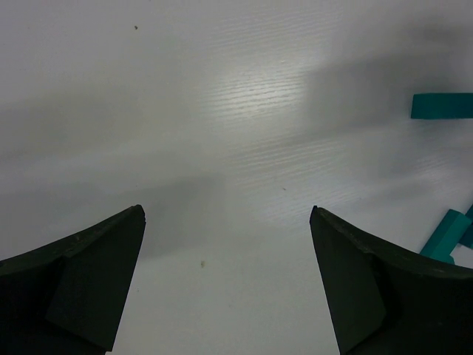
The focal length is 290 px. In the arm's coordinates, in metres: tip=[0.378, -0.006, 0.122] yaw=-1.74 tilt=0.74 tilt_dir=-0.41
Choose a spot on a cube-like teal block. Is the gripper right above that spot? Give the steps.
Cube-like teal block: at (447, 234)
Where the gripper would land: (205, 179)
Error right in the image ≈ 0.274 m
Error up in the image ≈ -0.077 m
Image right, in the arm's axes = (cos(yaw), sin(yaw)) = (cos(-1.74), sin(-1.74)) = (-0.168, -0.986)
Image up, in the arm's axes = (-sin(yaw), cos(yaw)) = (0.986, -0.168)
Move = error right * image right + error up * image up = 0.274 * (-0.168, -0.986) + (-0.077) * (0.986, -0.168) = (-0.122, -0.257) m
Goal = tip + move = (0.378, -0.006) + (-0.122, -0.257) = (0.256, -0.263) m
Distance to move = sqrt((-0.122)^2 + (-0.257)^2) = 0.284 m
Lined up (within 0.02 m)? 0.284 >= 0.02, so no
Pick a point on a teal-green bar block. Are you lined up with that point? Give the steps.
Teal-green bar block: at (429, 106)
Where the gripper would land: (205, 179)
Error right in the image ≈ 0.217 m
Error up in the image ≈ 0.064 m
Image right, in the arm's axes = (cos(yaw), sin(yaw)) = (cos(-1.74), sin(-1.74)) = (-0.168, -0.986)
Image up, in the arm's axes = (-sin(yaw), cos(yaw)) = (0.986, -0.168)
Move = error right * image right + error up * image up = 0.217 * (-0.168, -0.986) + 0.064 * (0.986, -0.168) = (0.027, -0.225) m
Goal = tip + move = (0.378, -0.006) + (0.027, -0.225) = (0.405, -0.231) m
Distance to move = sqrt(0.027^2 + (-0.225)^2) = 0.227 m
Lined up (within 0.02 m)? 0.227 >= 0.02, so no
